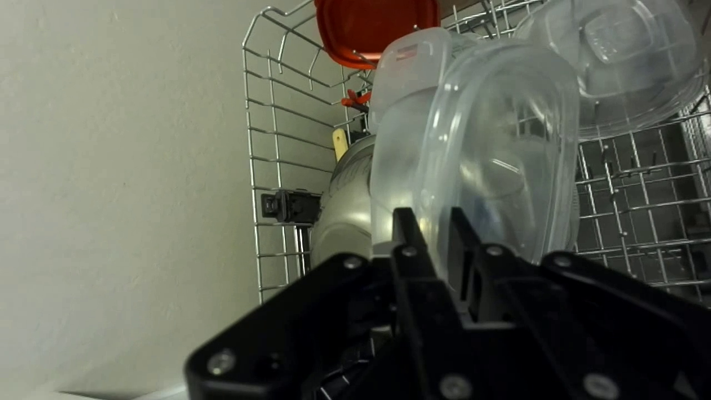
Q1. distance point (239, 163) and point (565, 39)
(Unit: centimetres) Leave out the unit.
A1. 46.8

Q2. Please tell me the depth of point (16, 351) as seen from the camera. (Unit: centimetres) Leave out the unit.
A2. 40.2

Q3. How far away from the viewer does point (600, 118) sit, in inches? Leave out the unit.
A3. 17.1

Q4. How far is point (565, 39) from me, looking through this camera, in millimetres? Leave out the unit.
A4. 444

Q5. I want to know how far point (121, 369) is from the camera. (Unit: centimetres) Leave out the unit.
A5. 47.1

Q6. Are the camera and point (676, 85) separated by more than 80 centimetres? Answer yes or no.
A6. no

